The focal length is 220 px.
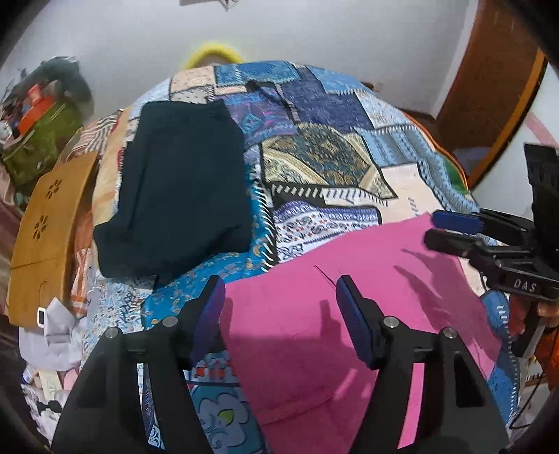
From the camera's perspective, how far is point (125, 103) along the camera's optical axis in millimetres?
978

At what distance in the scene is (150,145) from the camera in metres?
0.30

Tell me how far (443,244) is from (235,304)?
0.17m

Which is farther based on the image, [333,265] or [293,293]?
[333,265]

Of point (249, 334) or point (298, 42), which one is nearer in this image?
point (249, 334)

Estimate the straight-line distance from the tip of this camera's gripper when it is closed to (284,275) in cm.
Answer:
5.4

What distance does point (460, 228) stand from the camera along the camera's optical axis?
0.15 metres

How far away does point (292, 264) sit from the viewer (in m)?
0.19

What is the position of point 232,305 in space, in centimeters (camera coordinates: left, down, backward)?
(3.8, 6.4, -16.0)

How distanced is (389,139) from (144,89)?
141.0cm

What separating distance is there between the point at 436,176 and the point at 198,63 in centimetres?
134.5

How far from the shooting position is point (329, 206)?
282 millimetres

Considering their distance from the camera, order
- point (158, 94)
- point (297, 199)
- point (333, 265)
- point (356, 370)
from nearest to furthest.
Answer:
1. point (356, 370)
2. point (333, 265)
3. point (297, 199)
4. point (158, 94)

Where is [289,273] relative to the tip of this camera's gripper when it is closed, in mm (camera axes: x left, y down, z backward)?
(-9, 8, -55)

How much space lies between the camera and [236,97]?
48.6cm

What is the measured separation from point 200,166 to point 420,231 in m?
0.33

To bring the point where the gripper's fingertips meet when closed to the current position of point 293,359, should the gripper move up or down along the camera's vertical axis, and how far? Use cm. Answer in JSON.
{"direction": "down", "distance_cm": 5.7}

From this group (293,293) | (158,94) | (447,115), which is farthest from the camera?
(447,115)

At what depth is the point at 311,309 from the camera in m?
0.16

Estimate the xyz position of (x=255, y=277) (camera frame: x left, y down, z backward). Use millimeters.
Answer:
(21, 45, -182)

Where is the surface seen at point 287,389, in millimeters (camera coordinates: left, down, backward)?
(-4, 109, -112)

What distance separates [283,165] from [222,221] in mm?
121

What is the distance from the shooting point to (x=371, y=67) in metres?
1.21

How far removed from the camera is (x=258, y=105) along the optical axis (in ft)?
1.62

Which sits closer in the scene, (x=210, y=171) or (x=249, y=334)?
(x=249, y=334)

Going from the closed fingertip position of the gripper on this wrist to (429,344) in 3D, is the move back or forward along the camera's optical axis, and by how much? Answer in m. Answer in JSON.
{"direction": "back", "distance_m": 0.073}

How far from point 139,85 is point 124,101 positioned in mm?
162
